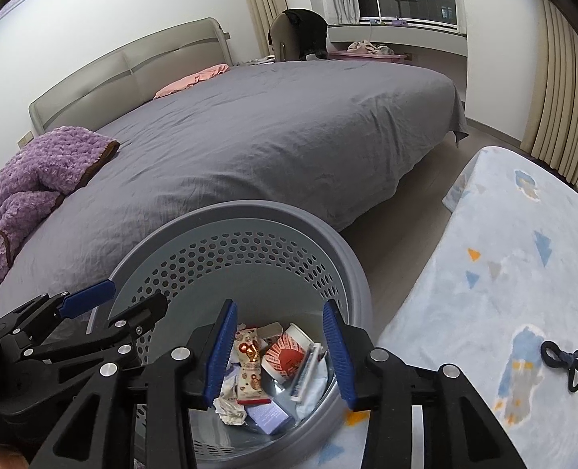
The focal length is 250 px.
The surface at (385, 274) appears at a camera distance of 73 centimetres.
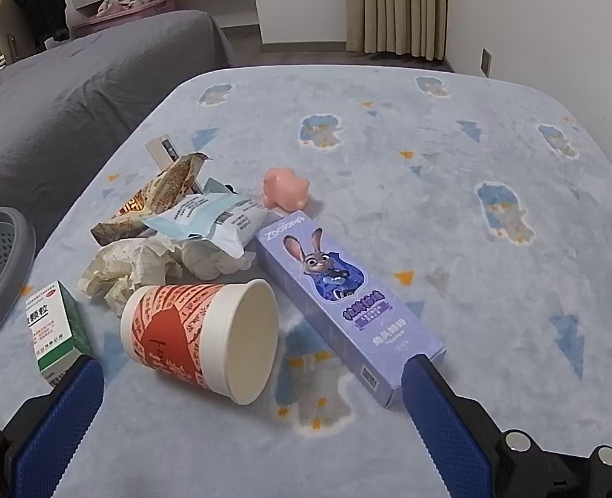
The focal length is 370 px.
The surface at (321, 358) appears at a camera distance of 24 centimetres.
